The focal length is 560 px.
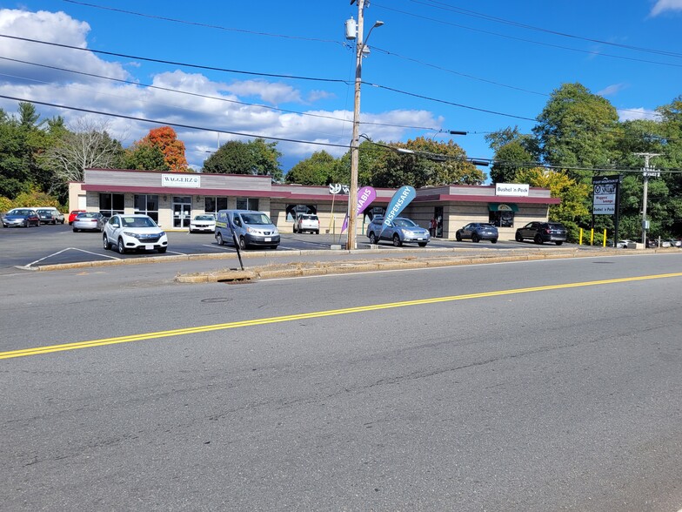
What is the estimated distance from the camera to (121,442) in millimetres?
4047

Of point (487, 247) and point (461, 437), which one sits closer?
point (461, 437)

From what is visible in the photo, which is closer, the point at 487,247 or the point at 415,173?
the point at 487,247

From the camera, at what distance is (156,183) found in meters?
43.1

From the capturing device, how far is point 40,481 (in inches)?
138

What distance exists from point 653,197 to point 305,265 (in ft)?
175

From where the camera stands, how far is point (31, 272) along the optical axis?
53.2 feet

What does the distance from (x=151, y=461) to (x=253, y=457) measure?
68cm

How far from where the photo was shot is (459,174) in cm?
6688

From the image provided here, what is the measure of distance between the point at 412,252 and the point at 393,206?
468 cm

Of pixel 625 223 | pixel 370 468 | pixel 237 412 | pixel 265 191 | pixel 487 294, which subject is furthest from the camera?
pixel 625 223

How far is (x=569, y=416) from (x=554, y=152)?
67085 mm

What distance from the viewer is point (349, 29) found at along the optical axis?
2408cm

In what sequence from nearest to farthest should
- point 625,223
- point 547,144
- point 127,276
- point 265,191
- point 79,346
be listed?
point 79,346, point 127,276, point 265,191, point 625,223, point 547,144

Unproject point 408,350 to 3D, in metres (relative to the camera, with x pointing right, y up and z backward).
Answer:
(0.81, -1.13, -6.67)

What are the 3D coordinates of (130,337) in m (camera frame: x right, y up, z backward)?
(-2.72, -1.05, -7.21)

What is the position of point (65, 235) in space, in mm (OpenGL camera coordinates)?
(-16761, 1244, -33906)

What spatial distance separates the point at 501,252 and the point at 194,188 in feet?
92.1

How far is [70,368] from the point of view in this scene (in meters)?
5.79

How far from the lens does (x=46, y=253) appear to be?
862 inches

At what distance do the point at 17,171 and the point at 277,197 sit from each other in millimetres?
38459

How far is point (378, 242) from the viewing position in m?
34.1

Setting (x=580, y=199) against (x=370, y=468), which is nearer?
(x=370, y=468)
